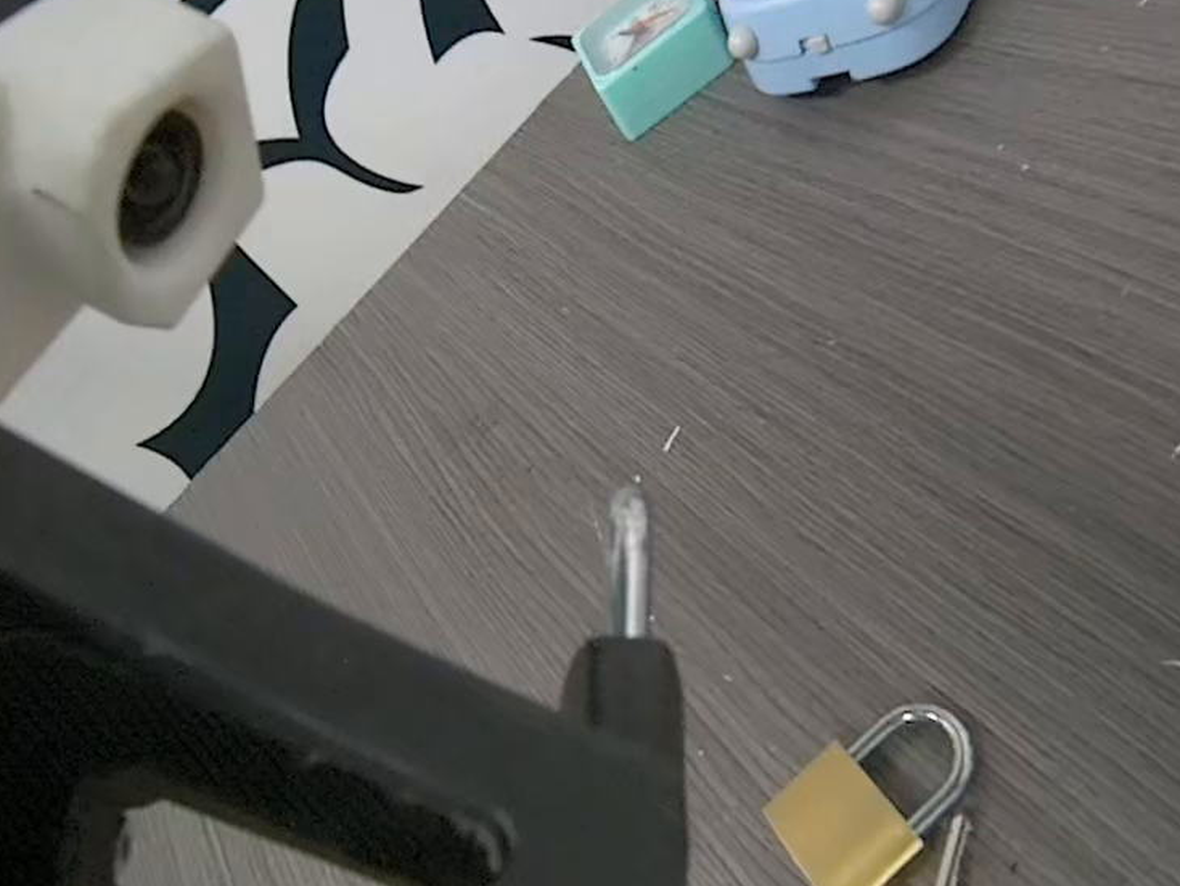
Operator: Check the length of the brass padlock. In mm, please. Answer in a sentence.
Robot: The longest side of the brass padlock is approximately 53 mm.
